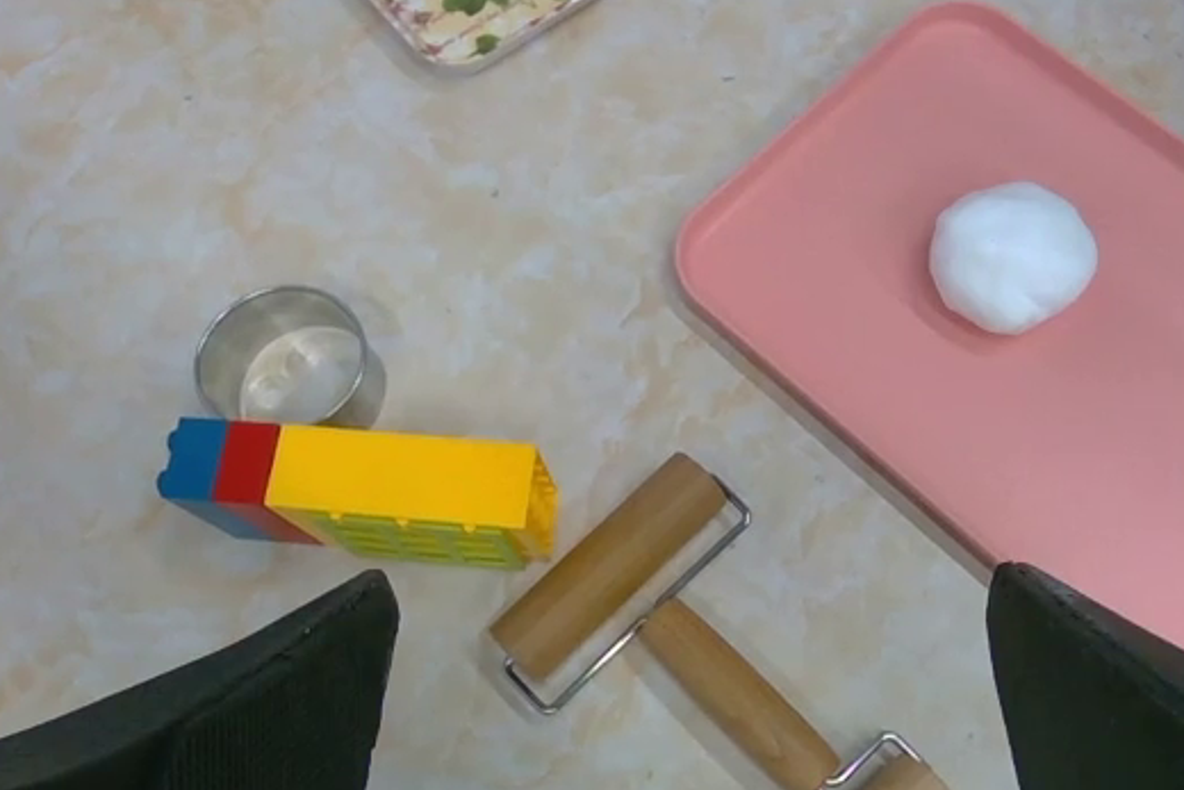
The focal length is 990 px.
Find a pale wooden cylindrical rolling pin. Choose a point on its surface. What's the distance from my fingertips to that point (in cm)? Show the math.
Where the fingertips would meet: at (697, 590), depth ≈ 14.9 cm
Pale wooden cylindrical rolling pin: at (663, 513), depth ≈ 39.1 cm
Forward = object depth - fingertip depth = 39.1 - 14.9 = 24.2 cm
Right of the fingertips ≈ -1.3 cm
Down from the fingertips ≈ 0.1 cm
Straight-line distance = sqrt(forward^2 + right^2 + down^2) = sqrt(24.2^2 + (-1.3)^2 + 0.1^2) = 24.2 cm
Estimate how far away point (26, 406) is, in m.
0.435
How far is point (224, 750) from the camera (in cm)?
9.4
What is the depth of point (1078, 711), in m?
0.113
